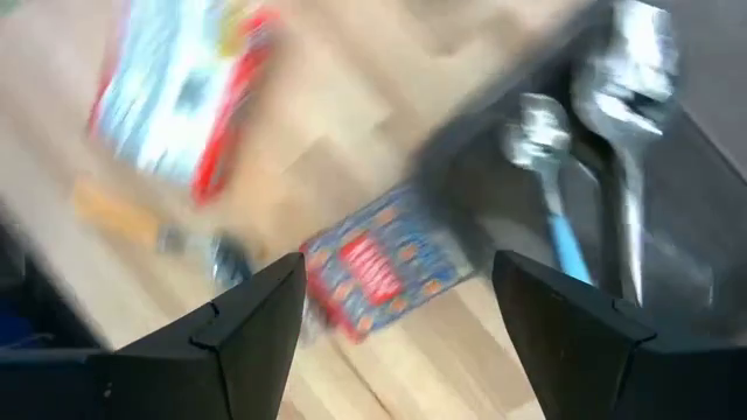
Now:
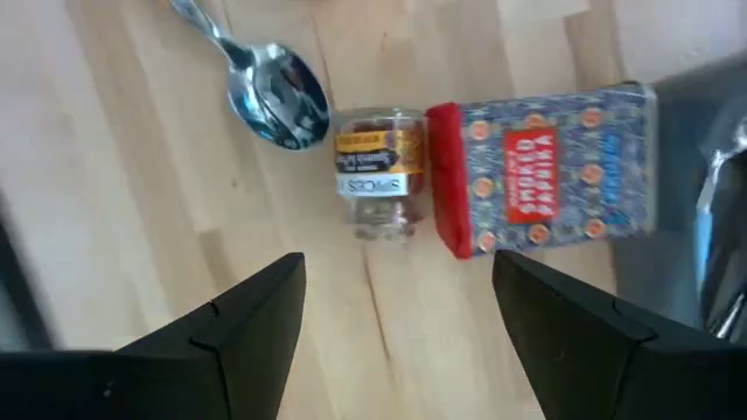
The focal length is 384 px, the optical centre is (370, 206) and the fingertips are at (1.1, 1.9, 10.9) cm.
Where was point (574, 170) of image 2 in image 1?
[396, 253]
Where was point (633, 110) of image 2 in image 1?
[411, 196]
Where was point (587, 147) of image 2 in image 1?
[394, 235]
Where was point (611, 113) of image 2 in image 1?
[398, 206]
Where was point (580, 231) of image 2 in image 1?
[423, 293]
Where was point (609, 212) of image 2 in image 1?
[435, 272]
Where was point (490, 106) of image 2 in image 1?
[321, 239]
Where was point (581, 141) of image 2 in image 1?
[388, 233]
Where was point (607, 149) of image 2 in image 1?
[408, 231]
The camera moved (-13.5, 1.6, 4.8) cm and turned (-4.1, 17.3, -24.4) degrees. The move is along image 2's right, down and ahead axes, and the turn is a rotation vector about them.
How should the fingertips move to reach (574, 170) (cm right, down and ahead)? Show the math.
Match in image 1: (396, 253)
Lens distortion: small
Without the rotation = (396, 253) rotated by (4.1, -17.3, 24.4) degrees = (265, 209)
Parallax in x = 265 - 574 = -309 px
Pixels from centre = 265 - 370 = -105 px
Depth = (focal length · move right - pixels from centre · move ahead) / parallax = (384 · (-13.5) - (-105) · 4.8) / (-309) = (-5184 - (-504)) / (-309) = -4680 / (-309) = 15.1 cm
Right of the camera = (x - centre x) · depth / focal length = (574 - 370) · 15.1 / 384 = 8.0 cm
Down from the camera = (y - centre y) · depth / focal length = (170 - 206) · 15.1 / 384 = -1.4 cm
From the fingertips = (right, down, depth) - fingertips = (8.0, -1.4, 15.1) - (1.1, 1.9, 10.9) = (6.9, -3.3, 4.2) cm
Between the fingers? no
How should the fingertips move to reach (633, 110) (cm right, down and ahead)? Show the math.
Match in image 1: (411, 196)
Lens distortion: small
Without the rotation = (411, 196) rotated by (4.1, -17.3, 24.4) degrees = (304, 162)
Parallax in x = 304 - 633 = -329 px
Pixels from centre = 304 - 370 = -66 px
Depth = (focal length · move right - pixels from centre · move ahead) / parallax = (384 · (-13.5) - (-66) · 4.8) / (-329) = (-5184 - (-316.8)) / (-329) = -4867.2 / (-329) = 14.8 cm
Right of the camera ≈ 10.3 cm
Down from the camera ≈ -3.8 cm
From the fingertips = (right, down, depth) - fingertips = (10.3, -3.8, 14.8) - (1.1, 1.9, 10.9) = (9.2, -5.7, 3.9) cm
Between the fingers? no
